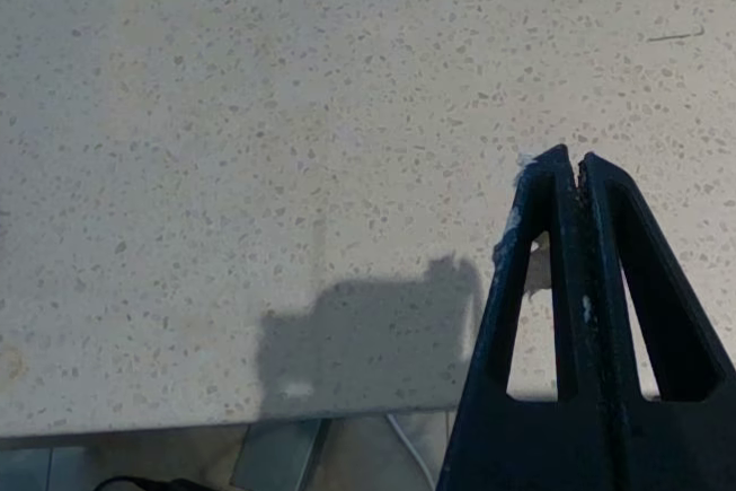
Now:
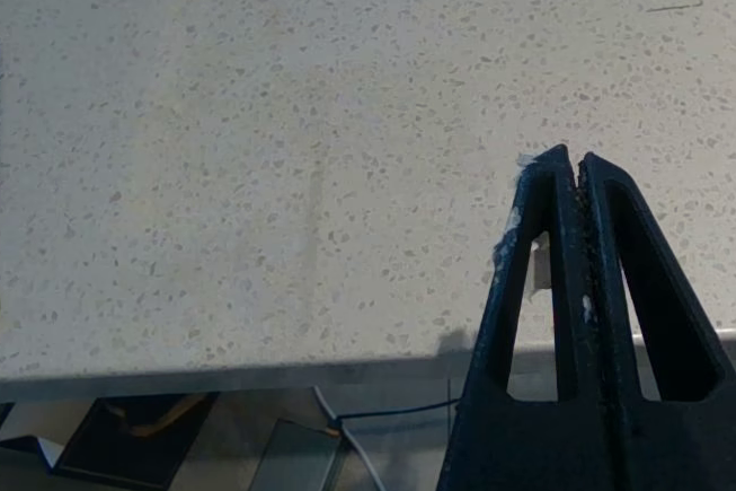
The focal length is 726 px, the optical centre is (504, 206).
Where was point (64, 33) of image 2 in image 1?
[48, 64]
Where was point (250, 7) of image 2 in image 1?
[238, 35]
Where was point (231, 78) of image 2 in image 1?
[225, 117]
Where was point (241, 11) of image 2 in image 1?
[229, 41]
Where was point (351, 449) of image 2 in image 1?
hidden
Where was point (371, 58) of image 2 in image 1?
[366, 95]
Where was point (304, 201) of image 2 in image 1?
[309, 252]
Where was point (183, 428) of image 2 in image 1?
hidden
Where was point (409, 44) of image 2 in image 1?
[405, 79]
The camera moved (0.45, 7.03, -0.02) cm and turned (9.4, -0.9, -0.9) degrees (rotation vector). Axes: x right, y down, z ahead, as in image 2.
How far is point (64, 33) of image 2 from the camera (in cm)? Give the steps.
In image 1: (48, 64)
Lens distortion: small
Corrected for the turn = (48, 64) rotated by (-9.4, 0.9, 0.9) degrees = (73, 179)
Parallax in y = 179 - 33 = 146 px
Pixels from centre = 179 - 206 = -27 px
Depth = (focal length · move down - pixels from centre · move ahead) / parallax = (726 · 7.03 - (-27) · (-0.02)) / 146 = (5103.78 - 0.54) / 146 = 5103.24 / 146 = 35.0 cm
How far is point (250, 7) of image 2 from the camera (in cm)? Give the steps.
In image 1: (238, 35)
Lens distortion: small
Corrected for the turn = (238, 35) rotated by (-9.4, 0.9, 0.9) degrees = (259, 154)
Parallax in y = 154 - 7 = 147 px
Pixels from centre = 154 - 206 = -52 px
Depth = (focal length · move down - pixels from centre · move ahead) / parallax = (726 · 7.03 - (-52) · (-0.02)) / 147 = (5103.78 - 1.04) / 147 = 5102.74 / 147 = 34.7 cm
